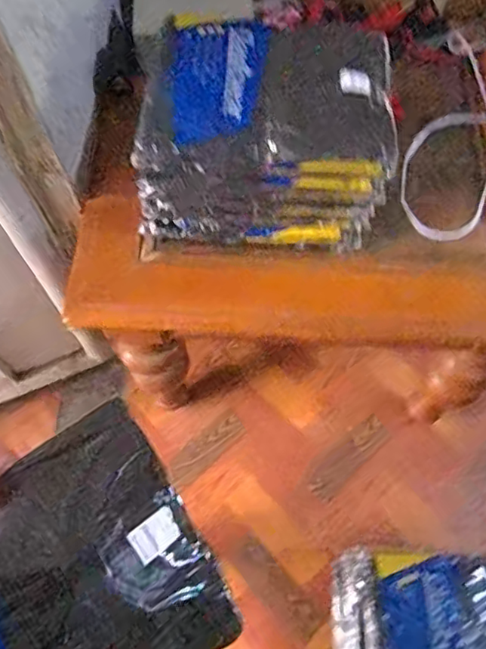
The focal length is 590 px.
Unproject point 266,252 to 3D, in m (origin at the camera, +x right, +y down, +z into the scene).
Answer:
(0.031, -0.098, 0.798)

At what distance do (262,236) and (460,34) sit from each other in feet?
1.654

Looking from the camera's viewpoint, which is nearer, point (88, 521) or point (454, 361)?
point (88, 521)

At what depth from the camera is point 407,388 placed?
1.285 m

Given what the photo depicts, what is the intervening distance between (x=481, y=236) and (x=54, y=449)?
0.601 metres

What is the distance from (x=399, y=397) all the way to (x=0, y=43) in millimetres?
1043

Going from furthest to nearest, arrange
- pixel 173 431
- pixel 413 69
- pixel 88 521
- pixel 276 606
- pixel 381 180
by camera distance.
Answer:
pixel 173 431, pixel 276 606, pixel 413 69, pixel 381 180, pixel 88 521

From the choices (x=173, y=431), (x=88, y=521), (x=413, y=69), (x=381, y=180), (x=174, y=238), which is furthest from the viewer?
(x=173, y=431)

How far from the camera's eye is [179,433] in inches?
51.96

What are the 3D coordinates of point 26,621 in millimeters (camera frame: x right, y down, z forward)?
(-151, 206, 435)

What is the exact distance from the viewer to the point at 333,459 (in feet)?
4.162

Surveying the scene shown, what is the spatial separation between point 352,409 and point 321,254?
0.570m

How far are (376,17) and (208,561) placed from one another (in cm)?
86.8

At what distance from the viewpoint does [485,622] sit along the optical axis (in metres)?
0.911

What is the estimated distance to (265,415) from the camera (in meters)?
1.325

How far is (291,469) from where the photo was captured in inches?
50.21

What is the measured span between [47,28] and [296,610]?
1081mm

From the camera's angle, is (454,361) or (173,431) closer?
(454,361)

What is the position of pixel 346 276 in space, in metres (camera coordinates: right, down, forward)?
(0.142, -0.067, 0.814)

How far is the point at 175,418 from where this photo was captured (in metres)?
1.325

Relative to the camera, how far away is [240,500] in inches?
49.84

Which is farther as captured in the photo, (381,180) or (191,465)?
(191,465)

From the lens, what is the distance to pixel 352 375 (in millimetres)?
1303
